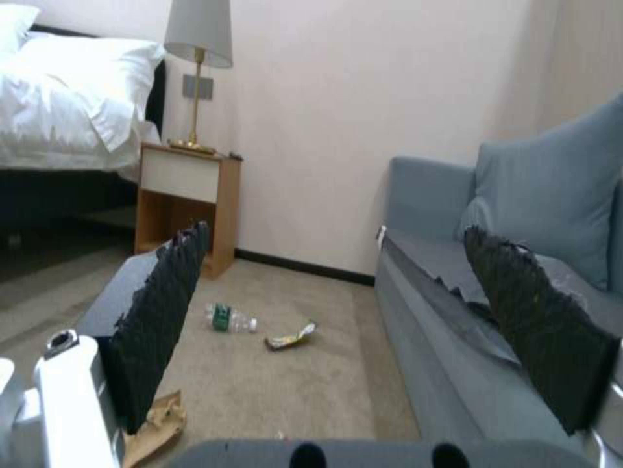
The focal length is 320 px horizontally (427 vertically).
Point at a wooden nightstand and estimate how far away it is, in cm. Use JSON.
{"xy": [187, 187], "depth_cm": 147.3}
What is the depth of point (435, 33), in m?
1.732
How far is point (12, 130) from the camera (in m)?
0.901
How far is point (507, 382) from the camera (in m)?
0.438
